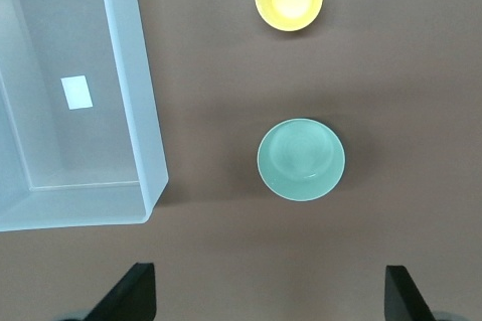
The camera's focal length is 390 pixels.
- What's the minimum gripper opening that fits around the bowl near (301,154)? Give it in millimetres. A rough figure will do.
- Probably around 122 millimetres.
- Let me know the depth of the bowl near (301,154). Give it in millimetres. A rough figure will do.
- Somewhere near 577 millimetres.
